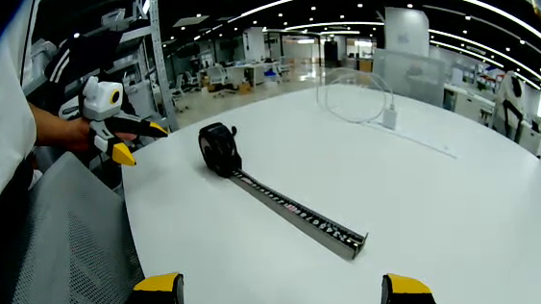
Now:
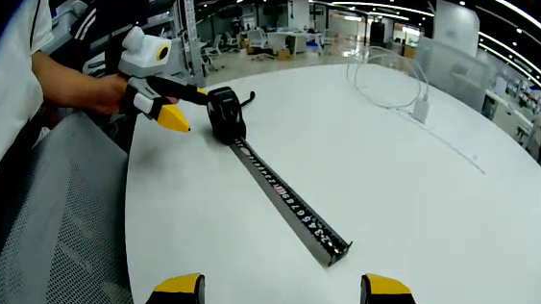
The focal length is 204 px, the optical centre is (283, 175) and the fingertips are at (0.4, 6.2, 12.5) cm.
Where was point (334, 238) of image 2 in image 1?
[351, 235]
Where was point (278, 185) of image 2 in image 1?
[287, 204]
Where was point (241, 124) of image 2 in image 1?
[236, 156]
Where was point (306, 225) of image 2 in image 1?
[324, 231]
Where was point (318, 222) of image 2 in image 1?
[333, 226]
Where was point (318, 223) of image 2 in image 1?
[333, 227]
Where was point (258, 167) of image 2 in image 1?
[263, 193]
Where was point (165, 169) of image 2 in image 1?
[169, 206]
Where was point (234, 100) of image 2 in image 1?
[228, 134]
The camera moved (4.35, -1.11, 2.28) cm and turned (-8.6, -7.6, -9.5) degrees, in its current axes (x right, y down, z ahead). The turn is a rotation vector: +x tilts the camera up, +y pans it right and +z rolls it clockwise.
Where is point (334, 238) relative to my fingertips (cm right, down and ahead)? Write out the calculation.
Match in image 1: (351, 235)
Lens distortion: small
With the camera's turn undone = (351, 235) rotated by (8.6, 7.6, 9.5) degrees = (371, 218)
Disparity in x = 371 - 334 = 37 px
Pixels from centre = 371 - 283 = 88 px
Depth = (focal length * move right - pixels from centre * move ahead) / disparity = (204 * 4.35 - 88 * 2.28) / 37 = (887.4 - 200.64) / 37 = 686.76 / 37 = 18.6 cm
Right of the camera ≈ 4.9 cm
Down from the camera ≈ 6.1 cm
From the fingertips = (right, down, depth) - fingertips = (4.9, 6.1, 18.6) - (0.4, 6.2, 12.5) = (4.5, -0.1, 6.1) cm
Between the fingers? no
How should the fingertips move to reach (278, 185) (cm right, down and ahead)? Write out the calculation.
Match in image 1: (287, 204)
Lens distortion: small
With the camera's turn undone = (287, 204) rotated by (8.6, 7.6, 9.5) degrees = (312, 176)
Disparity in x = 312 - 278 = 34 px
Pixels from centre = 312 - 283 = 29 px
Depth = (focal length * move right - pixels from centre * move ahead) / disparity = (204 * 4.35 - 29 * 2.28) / 34 = (887.4 - 66.12) / 34 = 821.28 / 34 = 24.2 cm
Right of the camera = (x - centre x) * depth / focal length = (278 - 283) * 24.2 / 204 = -0.6 cm
Down from the camera = (y - centre y) * depth / focal length = (185 - 175) * 24.2 / 204 = 1.2 cm
From the fingertips = (right, down, depth) - fingertips = (-0.6, 1.2, 24.2) - (0.4, 6.2, 12.5) = (-1.0, -5.0, 11.7) cm
Between the fingers? no
